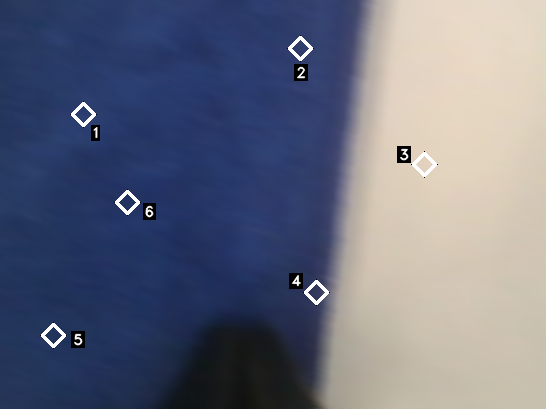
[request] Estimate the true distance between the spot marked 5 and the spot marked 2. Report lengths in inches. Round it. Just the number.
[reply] 3
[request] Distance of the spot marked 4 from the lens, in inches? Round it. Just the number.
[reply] 5
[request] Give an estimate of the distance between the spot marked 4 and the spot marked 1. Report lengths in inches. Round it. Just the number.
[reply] 2
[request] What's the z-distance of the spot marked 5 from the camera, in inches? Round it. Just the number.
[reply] 5
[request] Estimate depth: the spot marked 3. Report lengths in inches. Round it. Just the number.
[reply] 5
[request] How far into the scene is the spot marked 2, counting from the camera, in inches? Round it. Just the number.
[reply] 4
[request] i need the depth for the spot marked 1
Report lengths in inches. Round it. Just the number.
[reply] 5
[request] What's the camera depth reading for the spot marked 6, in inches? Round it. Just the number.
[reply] 5
